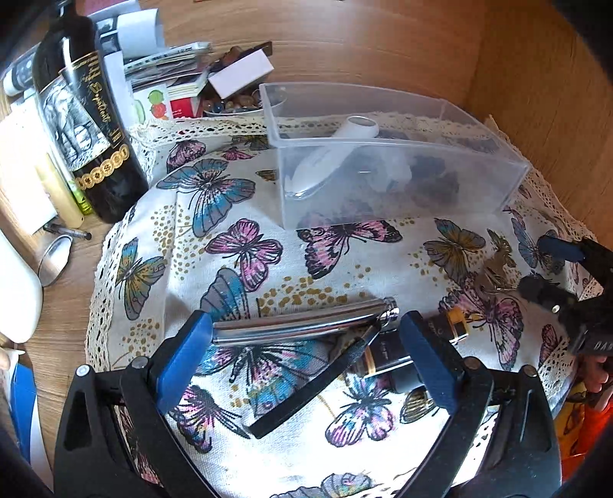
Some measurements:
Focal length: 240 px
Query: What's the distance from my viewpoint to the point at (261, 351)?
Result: Approximately 4.6 in
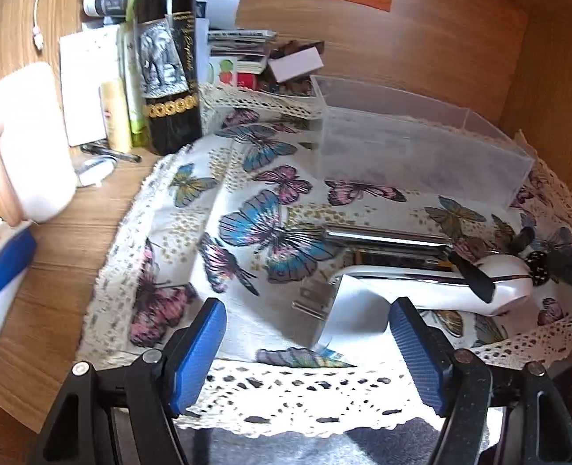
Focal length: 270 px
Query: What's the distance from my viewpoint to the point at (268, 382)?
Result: Approximately 4.5 in
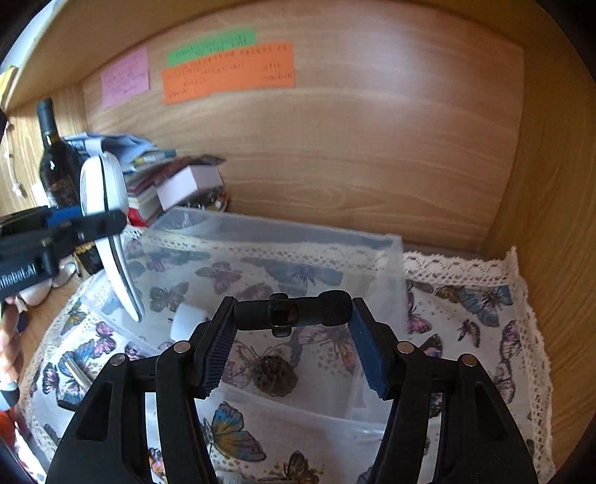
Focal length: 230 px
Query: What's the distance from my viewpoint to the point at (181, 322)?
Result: Approximately 6.7 in
